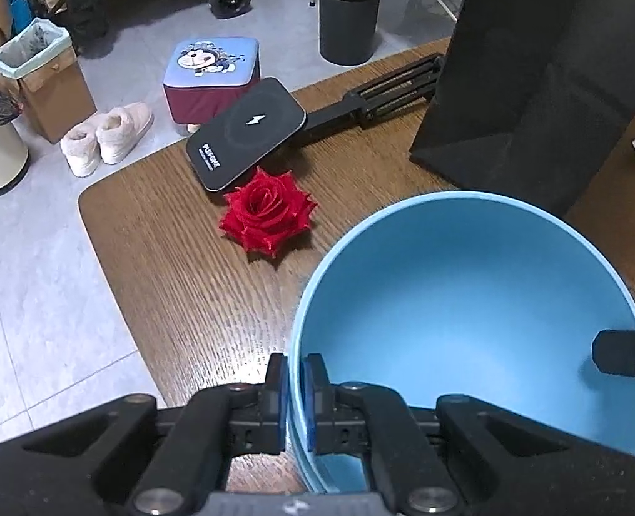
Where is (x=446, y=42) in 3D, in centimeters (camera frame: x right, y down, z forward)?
(14.5, -23.8, 46.7)

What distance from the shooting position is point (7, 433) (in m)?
0.91

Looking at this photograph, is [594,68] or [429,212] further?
[594,68]

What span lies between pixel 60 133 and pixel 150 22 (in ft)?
2.39

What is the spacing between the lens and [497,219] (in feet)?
0.65

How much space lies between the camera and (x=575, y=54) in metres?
0.23

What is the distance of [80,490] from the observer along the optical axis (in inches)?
2.21

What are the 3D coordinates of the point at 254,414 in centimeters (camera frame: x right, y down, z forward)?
(-1.4, 3.6, 10.2)

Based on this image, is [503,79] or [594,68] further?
[503,79]

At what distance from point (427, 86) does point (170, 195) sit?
24.5 centimetres

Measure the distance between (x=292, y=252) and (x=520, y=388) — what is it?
0.583ft

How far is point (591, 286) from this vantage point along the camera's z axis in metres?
0.18

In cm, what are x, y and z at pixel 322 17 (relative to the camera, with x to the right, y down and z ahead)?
(2.4, -85.1, 150.6)

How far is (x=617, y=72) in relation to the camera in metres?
0.21

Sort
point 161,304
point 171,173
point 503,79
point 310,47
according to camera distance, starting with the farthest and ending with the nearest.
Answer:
point 310,47
point 171,173
point 161,304
point 503,79

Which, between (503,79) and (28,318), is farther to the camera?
(28,318)

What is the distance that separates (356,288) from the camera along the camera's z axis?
0.671ft

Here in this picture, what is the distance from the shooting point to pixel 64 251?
1174 mm

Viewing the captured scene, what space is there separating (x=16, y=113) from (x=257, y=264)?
49.66 inches

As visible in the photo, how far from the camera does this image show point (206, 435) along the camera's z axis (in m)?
0.08

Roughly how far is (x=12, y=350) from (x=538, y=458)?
1283 mm

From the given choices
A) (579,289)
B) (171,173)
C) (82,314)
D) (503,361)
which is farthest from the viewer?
(82,314)

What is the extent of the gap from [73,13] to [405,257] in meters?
1.79
